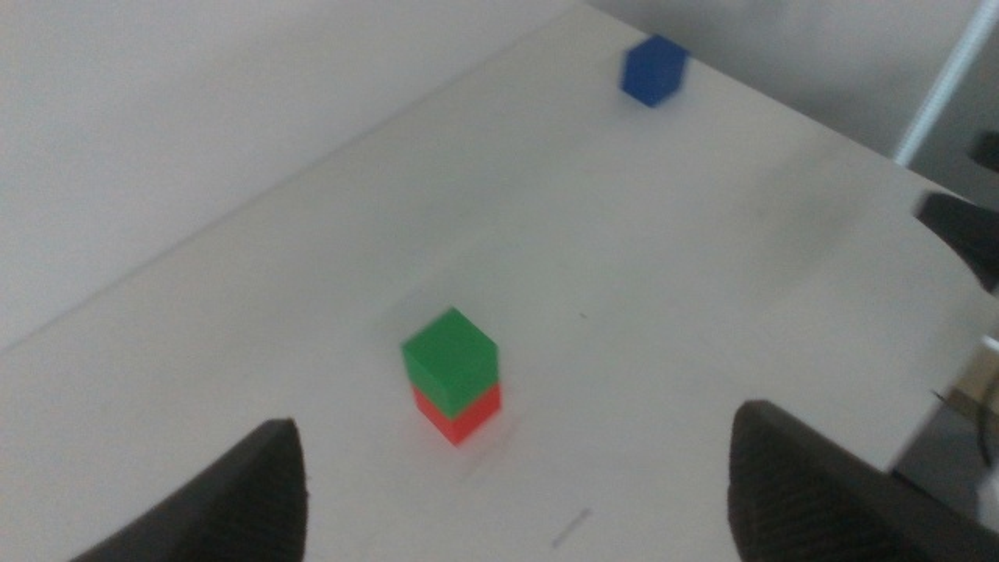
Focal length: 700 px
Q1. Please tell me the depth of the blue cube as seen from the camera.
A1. 76.2 centimetres.

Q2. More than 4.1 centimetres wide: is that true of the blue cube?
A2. yes

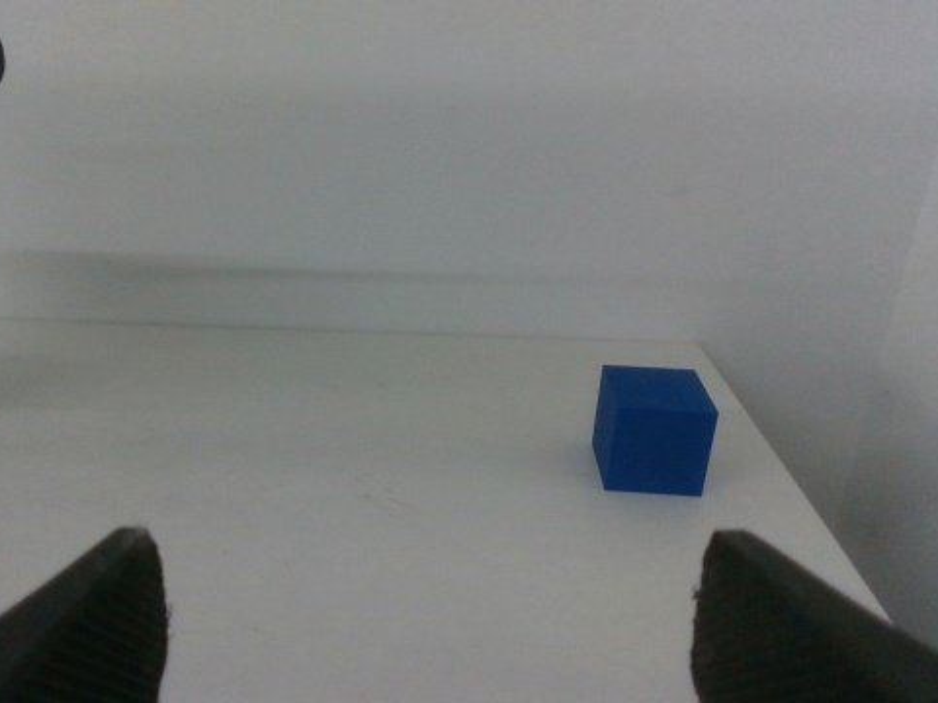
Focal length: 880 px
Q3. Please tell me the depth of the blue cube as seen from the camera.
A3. 46.5 centimetres.

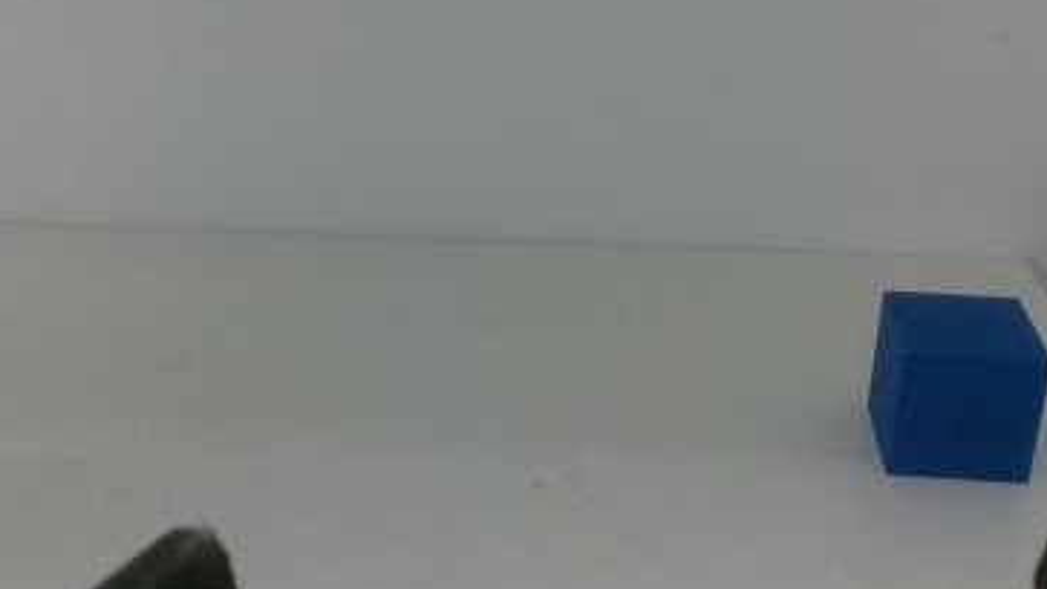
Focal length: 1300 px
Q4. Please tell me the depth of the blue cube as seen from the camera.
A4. 46.7 centimetres.

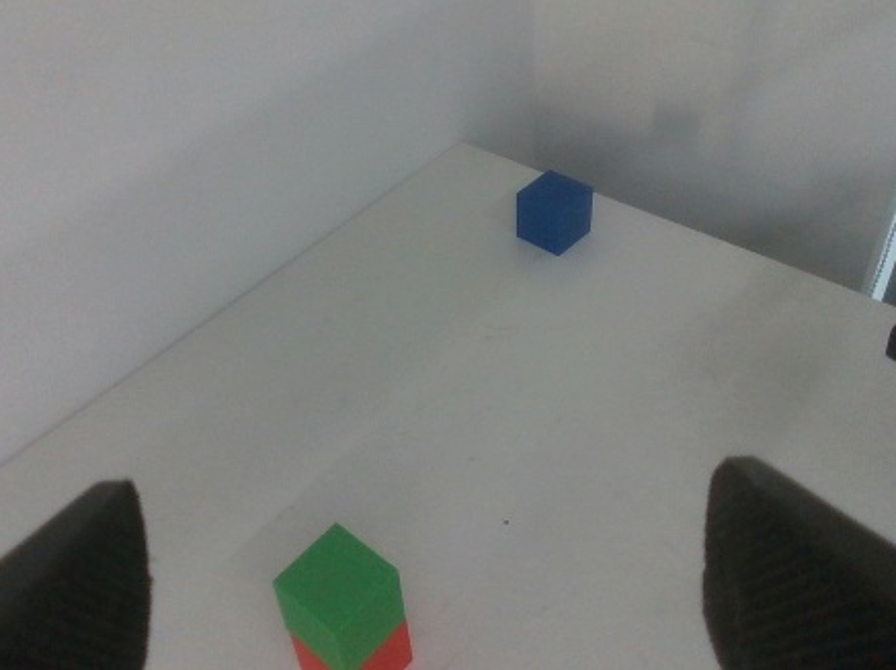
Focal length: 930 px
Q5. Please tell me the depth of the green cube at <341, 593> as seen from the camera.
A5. 50.1 centimetres.

